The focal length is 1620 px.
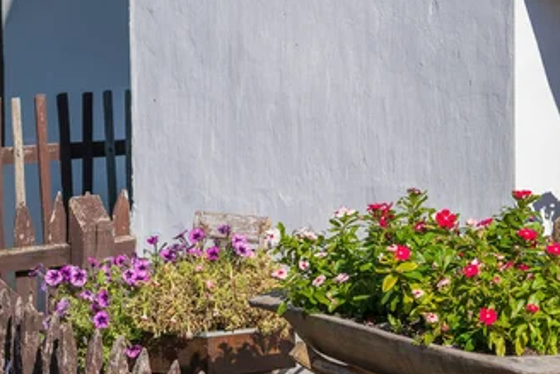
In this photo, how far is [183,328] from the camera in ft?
18.0

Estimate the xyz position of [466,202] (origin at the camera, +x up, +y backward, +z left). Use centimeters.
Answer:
(-5, -516, -60)

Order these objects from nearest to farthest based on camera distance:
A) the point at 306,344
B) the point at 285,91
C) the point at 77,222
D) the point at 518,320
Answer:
1. the point at 518,320
2. the point at 306,344
3. the point at 285,91
4. the point at 77,222

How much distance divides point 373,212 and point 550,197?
0.73 metres

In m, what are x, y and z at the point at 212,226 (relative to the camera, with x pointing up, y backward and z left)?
(-0.15, -6.35, 0.26)

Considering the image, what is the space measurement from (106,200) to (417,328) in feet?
13.1

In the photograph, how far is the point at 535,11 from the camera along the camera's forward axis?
4.98 m

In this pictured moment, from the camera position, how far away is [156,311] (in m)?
5.53

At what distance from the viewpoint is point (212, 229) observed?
6.34 meters

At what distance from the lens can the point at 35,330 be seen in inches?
179

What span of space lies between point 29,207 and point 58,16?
3.43 ft

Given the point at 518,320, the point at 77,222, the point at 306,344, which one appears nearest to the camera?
the point at 518,320

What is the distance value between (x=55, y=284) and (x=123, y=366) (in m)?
1.85

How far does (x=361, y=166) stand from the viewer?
5.61 metres

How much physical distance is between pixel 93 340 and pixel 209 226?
2227 millimetres

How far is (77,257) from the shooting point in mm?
7203

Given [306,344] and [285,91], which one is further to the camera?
[285,91]

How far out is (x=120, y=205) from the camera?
7097mm

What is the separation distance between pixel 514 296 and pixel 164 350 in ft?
6.41

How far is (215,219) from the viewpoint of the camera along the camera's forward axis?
6.33 m

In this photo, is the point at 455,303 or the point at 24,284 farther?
the point at 24,284

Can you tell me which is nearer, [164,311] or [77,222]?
[164,311]

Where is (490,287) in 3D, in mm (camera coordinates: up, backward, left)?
(-250, -4003, -523)
